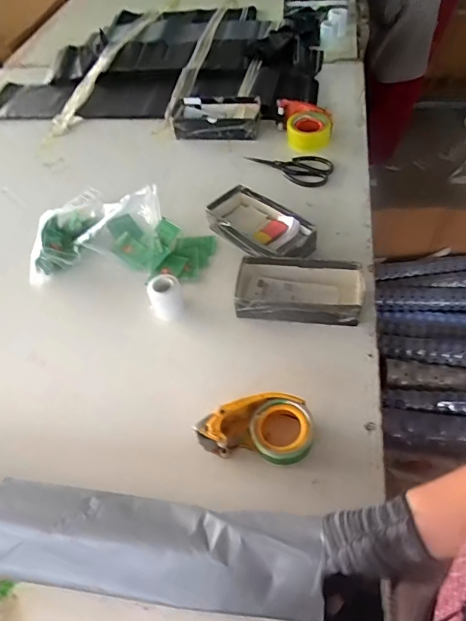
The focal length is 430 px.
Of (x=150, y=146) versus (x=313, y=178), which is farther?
(x=150, y=146)

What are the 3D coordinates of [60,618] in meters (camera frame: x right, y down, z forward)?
(-0.204, 0.366, 0.497)

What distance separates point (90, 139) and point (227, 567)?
117.1cm

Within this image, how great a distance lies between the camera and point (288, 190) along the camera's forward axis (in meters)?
1.04

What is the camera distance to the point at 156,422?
66.9 cm

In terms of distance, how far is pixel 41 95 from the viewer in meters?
1.45

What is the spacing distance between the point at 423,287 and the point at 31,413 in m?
1.11

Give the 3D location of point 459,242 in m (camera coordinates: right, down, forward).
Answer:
(0.728, -0.218, 1.372)

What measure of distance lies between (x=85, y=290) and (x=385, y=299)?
86.8 cm

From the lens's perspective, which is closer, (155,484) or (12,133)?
(155,484)

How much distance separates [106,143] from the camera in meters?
1.26

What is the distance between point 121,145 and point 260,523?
43.71 inches

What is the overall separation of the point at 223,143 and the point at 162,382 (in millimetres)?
724

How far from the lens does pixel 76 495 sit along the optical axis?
53.9 cm

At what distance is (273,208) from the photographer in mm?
905

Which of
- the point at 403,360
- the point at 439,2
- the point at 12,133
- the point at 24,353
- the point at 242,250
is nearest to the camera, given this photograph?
the point at 24,353

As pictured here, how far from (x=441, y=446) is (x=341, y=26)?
153.7 cm

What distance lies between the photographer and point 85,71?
152.7 centimetres

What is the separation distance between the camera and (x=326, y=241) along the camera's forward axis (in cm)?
85.3

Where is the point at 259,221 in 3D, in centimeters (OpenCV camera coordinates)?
(5.8, -19.3, 94.4)

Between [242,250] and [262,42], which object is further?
[262,42]

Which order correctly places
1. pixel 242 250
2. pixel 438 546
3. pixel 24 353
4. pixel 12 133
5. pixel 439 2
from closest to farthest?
pixel 438 546 → pixel 24 353 → pixel 242 250 → pixel 12 133 → pixel 439 2

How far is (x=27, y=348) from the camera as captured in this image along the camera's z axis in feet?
2.59
